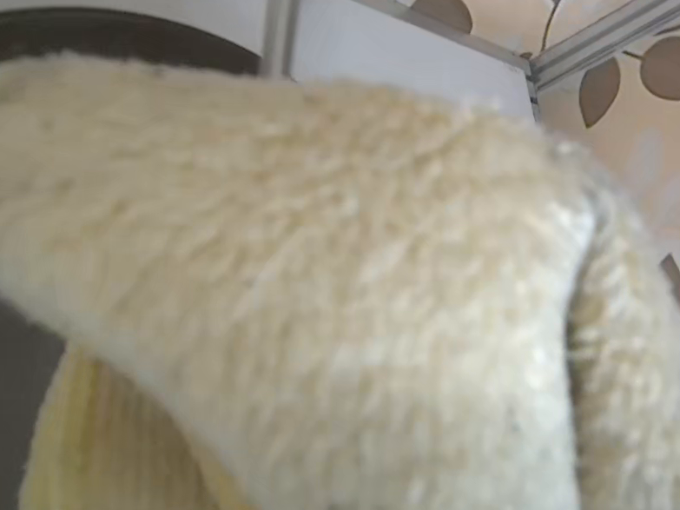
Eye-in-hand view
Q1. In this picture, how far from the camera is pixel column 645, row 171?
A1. Close to 641mm.

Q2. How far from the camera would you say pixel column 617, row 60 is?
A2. About 670mm.

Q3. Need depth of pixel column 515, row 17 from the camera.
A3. About 627mm.

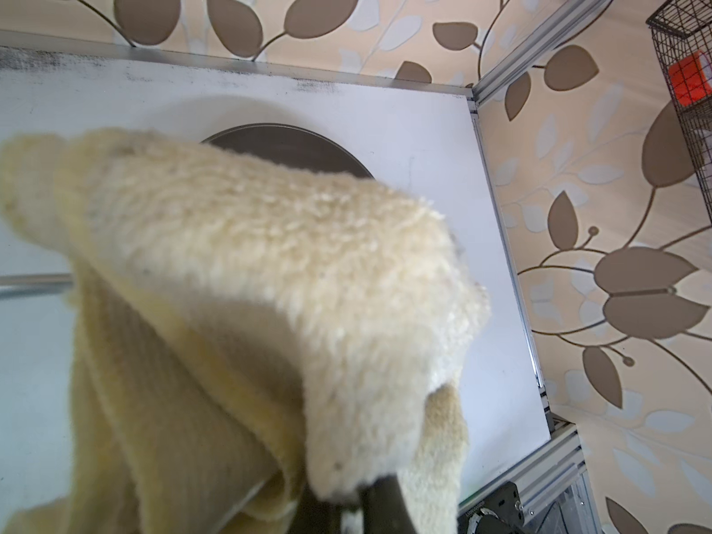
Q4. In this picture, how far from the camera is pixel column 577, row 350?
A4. Close to 616mm.

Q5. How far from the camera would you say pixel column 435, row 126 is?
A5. About 602mm.

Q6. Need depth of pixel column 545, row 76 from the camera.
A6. About 590mm.

